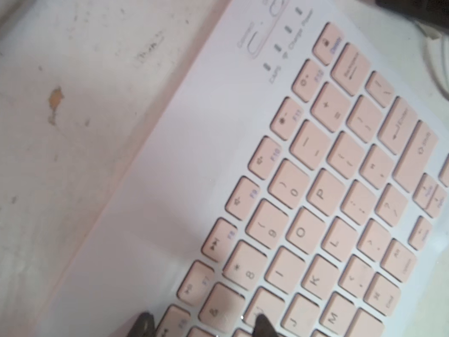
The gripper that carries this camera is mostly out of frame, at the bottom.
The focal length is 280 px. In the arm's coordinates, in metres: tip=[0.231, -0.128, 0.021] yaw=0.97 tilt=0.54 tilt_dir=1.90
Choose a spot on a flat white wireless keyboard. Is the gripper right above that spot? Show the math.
Flat white wireless keyboard: pixel (297, 205)
Where the gripper would land: (190, 314)
Gap right in the picture ≈ 0.045 m
Gap up in the picture ≈ 0.036 m
Picture right, in the arm's axes = (cos(yaw), sin(yaw)) = (cos(0.97), sin(0.97)) = (0.565, 0.825)
Picture up, in the arm's axes = (-sin(yaw), cos(yaw)) = (-0.825, 0.565)
Move = gap right × picture right + gap up × picture up = 0.045 × (0.565, 0.825) + 0.036 × (-0.825, 0.565) = (-0.004, 0.057) m
New position = tip + move = (0.231, -0.128) + (-0.004, 0.057) = (0.227, -0.071) m
Distance to move = √((-0.004)² + 0.057²) = 0.057 m
Lined up (within 0.02 m)? 0.057 ≥ 0.02, so no
